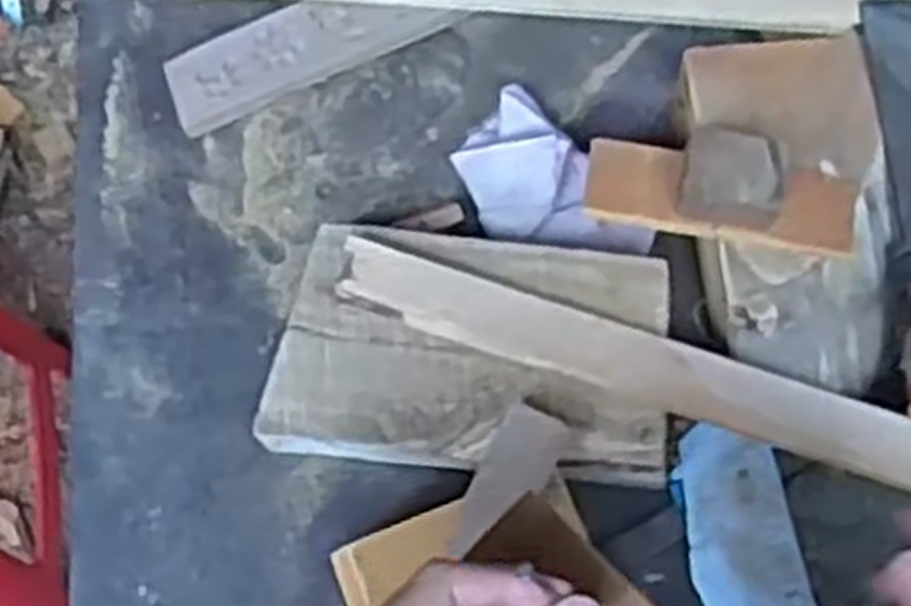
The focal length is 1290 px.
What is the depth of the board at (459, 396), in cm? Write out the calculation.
Edge pixels: (263, 385), (668, 425)
True size ≈ 19.8 cm
Size in pixels = √((668 − 263)² + (425 − 385)²) = 407 px
Depth = focal length × true size ÷ size in pixels = 1290 × 19.8 ÷ 407 = 62.8 cm
